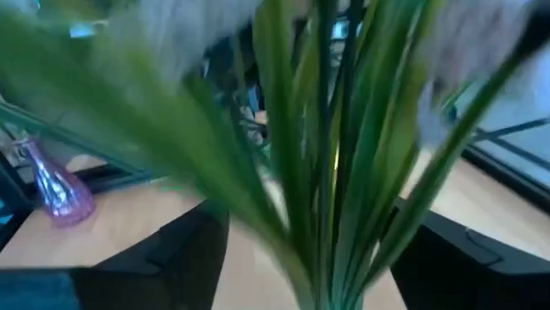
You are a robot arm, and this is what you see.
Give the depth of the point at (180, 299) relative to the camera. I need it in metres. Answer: 0.063 metres
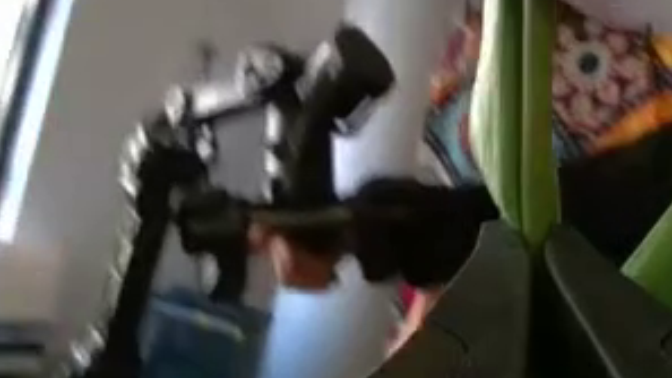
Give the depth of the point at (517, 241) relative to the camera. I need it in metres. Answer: 0.095 metres
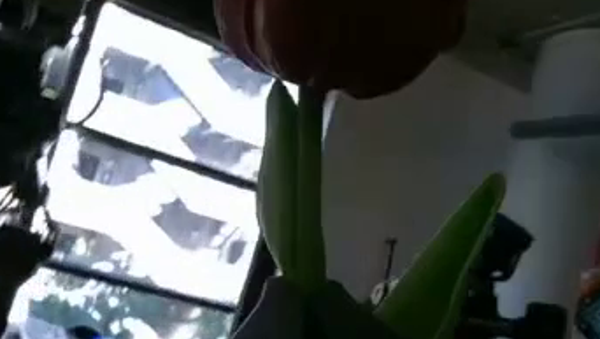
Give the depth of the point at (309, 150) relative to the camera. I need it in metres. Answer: 0.113 metres
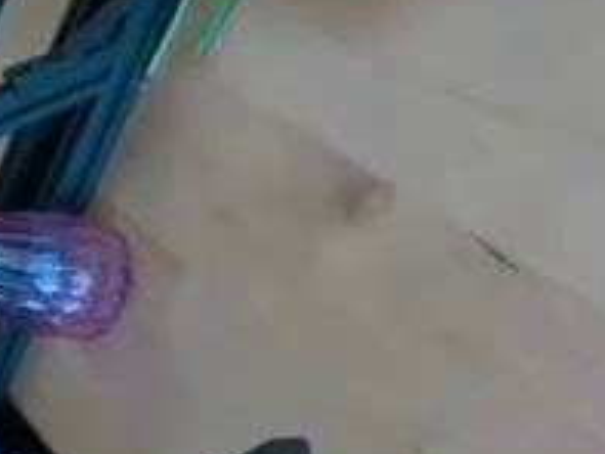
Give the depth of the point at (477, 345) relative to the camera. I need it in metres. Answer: 0.414 metres
